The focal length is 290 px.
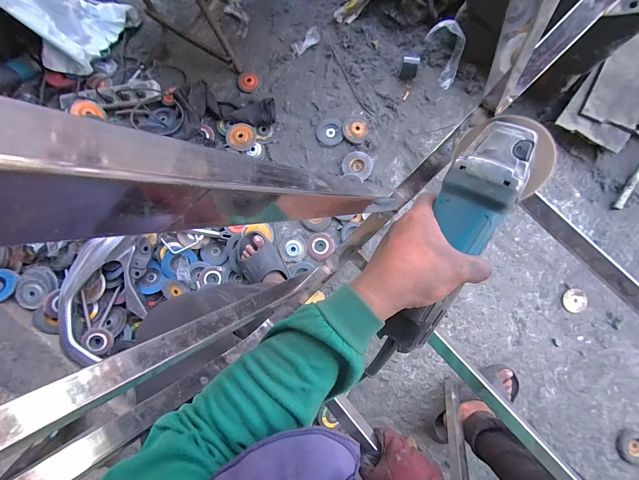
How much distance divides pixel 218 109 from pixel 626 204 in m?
1.33

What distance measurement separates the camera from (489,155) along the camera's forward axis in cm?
26.4

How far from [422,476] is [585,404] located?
0.78m

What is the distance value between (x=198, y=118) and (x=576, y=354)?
1.38m

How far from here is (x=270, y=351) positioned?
0.26 meters

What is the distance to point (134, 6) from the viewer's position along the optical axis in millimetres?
1058

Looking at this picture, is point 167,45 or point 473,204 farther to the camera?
point 167,45

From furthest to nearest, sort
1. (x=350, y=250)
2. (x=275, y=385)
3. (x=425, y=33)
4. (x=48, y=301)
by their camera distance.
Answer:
(x=425, y=33)
(x=48, y=301)
(x=350, y=250)
(x=275, y=385)

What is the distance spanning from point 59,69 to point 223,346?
1222 millimetres

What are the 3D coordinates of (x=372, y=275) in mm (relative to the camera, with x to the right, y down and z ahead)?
(48, 32, 258)

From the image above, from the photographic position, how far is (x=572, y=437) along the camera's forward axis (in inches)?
32.27

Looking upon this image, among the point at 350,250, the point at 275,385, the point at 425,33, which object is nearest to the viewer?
the point at 275,385

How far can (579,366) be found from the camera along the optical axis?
852 mm

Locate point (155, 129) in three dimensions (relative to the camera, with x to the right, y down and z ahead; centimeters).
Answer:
(-51.5, -34.5, 89.5)

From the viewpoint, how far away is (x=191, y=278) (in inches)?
34.87

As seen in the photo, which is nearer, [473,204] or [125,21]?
[473,204]

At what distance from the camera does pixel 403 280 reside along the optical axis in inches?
9.56

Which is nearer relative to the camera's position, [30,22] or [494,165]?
[494,165]

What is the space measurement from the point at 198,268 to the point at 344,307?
0.77 m

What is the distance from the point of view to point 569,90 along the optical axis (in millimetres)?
877

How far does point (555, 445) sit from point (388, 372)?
1.672 feet

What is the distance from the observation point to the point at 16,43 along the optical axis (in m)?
0.96

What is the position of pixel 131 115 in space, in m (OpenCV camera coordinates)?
(-0.595, -0.393, 0.905)
